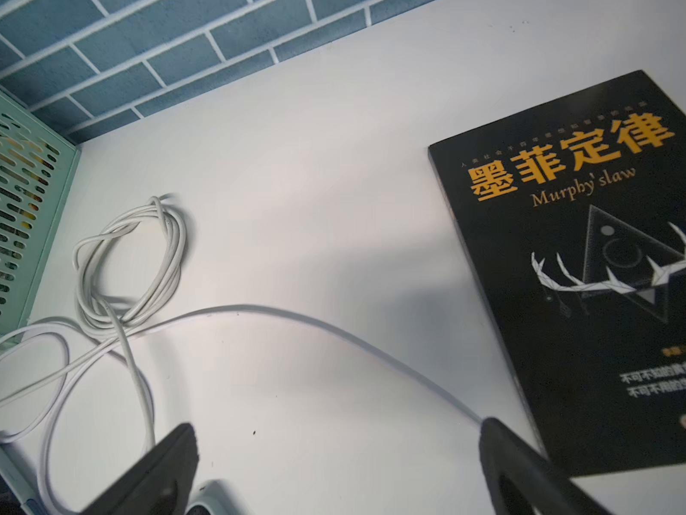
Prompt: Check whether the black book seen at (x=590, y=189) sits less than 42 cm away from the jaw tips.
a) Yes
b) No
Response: a

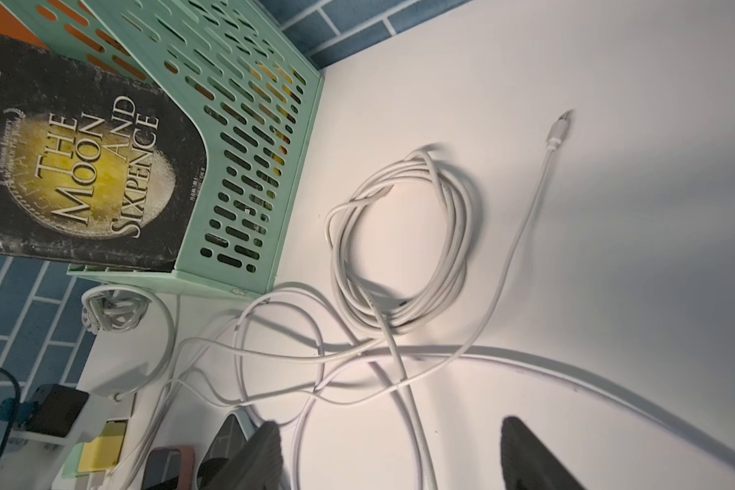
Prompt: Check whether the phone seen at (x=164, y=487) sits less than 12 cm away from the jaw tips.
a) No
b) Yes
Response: a

